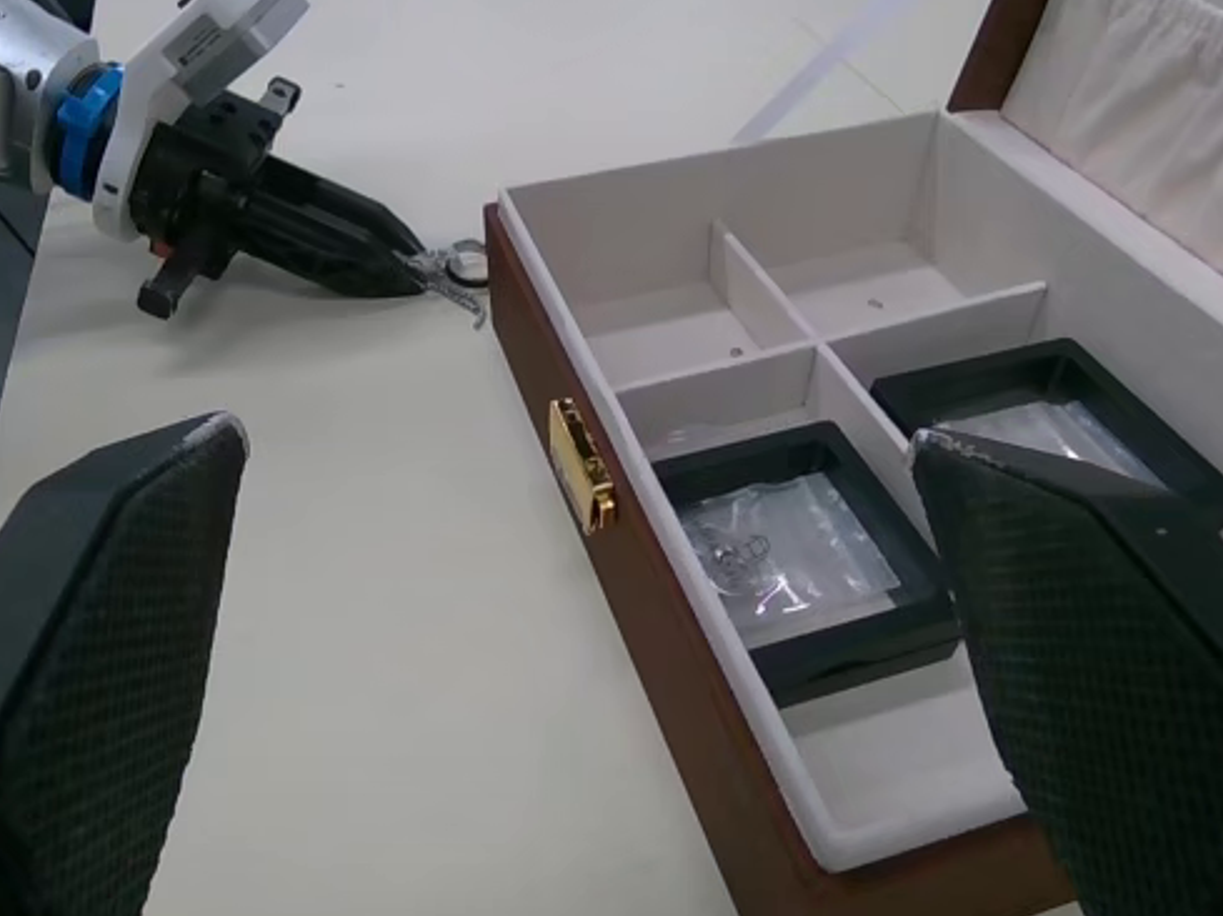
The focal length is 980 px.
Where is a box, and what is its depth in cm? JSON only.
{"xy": [816, 651], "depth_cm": 22.3}
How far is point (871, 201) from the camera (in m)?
0.346
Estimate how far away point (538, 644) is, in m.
0.252
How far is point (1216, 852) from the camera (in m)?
0.063
